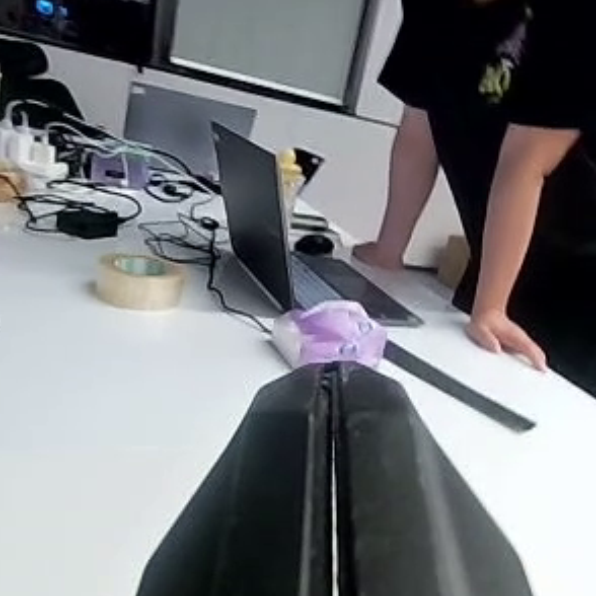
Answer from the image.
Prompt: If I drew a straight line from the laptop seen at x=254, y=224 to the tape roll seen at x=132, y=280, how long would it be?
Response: Just about 237 millimetres.

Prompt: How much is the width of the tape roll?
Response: Close to 106 millimetres.

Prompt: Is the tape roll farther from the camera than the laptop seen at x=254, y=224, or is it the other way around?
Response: I think the laptop.

